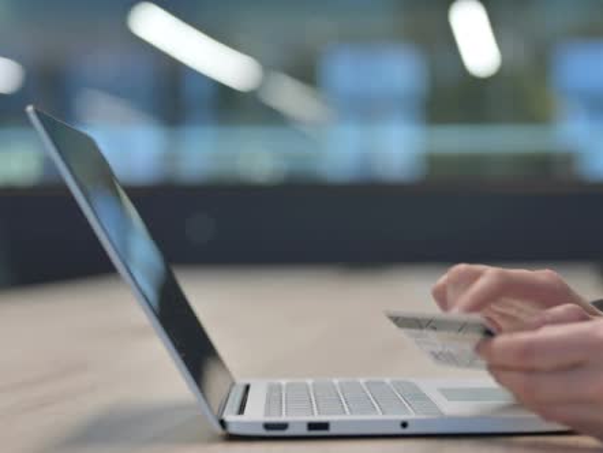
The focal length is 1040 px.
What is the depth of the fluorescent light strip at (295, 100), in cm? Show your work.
Opposite edges: (261, 81), (332, 118)
Real size ≈ 32.9 cm
Size in pixels = √((332 - 261)² + (118 - 81)²) = 80 px
Distance from the camera = focal length × real size / size in pixels = 1040 × 32.9 / 80 = 427.7 cm
